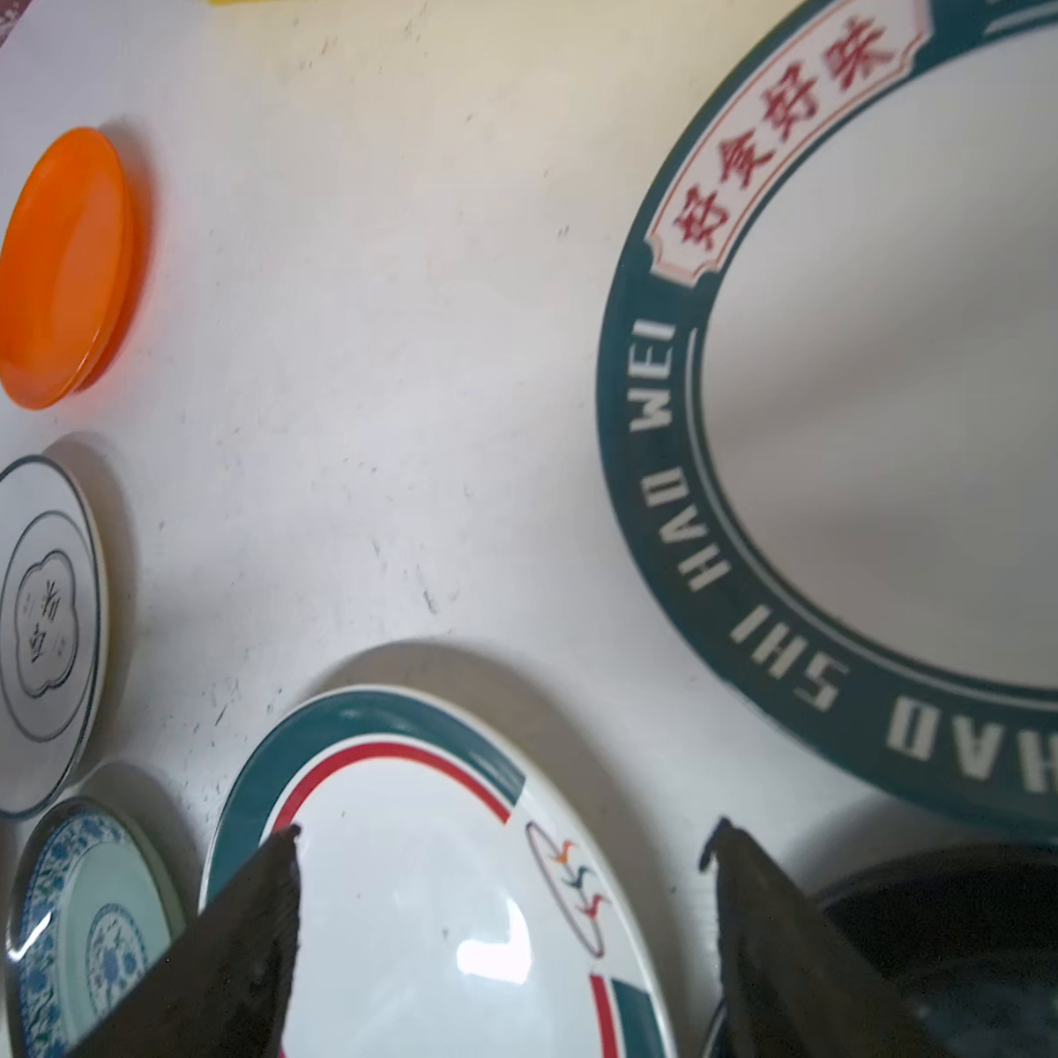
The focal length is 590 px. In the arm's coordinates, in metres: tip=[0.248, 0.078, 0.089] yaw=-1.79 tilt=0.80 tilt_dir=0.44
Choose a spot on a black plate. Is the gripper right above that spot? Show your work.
Black plate: at (1044, 953)
Where the gripper would land: (665, 759)
Gap right in the image ≈ 0.074 m
Gap up in the image ≈ -0.021 m
Image right, in the arm's axes = (cos(yaw), sin(yaw)) = (cos(-1.79), sin(-1.79)) = (-0.217, -0.976)
Image up, in the arm's axes = (-sin(yaw), cos(yaw)) = (0.976, -0.217)
Move = gap right × image right + gap up × image up = 0.074 × (-0.217, -0.976) + (-0.021) × (0.976, -0.217) = (-0.037, -0.068) m
Target = tip + move = (0.248, 0.078) + (-0.037, -0.068) = (0.211, 0.010) m
Distance to move = √((-0.037)² + (-0.068)²) = 0.077 m
Lined up (within 0.02 m)? 0.077 ≥ 0.02, so no
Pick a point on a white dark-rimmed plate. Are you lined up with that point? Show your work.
White dark-rimmed plate: at (27, 622)
Where the gripper would land: (665, 759)
Gap right in the image ≈ -0.365 m
Gap up in the image ≈ 0.028 m
Image right, in the arm's axes = (cos(yaw), sin(yaw)) = (cos(-1.79), sin(-1.79)) = (-0.217, -0.976)
Image up, in the arm's axes = (-sin(yaw), cos(yaw)) = (0.976, -0.217)
Move = gap right × image right + gap up × image up = -0.365 × (-0.217, -0.976) + 0.028 × (0.976, -0.217) = (0.107, 0.350) m
Target = tip + move = (0.248, 0.078) + (0.107, 0.350) = (0.355, 0.428) m
Distance to move = √(0.107² + 0.350²) = 0.366 m
Lined up (within 0.02 m)? 0.366 ≥ 0.02, so no
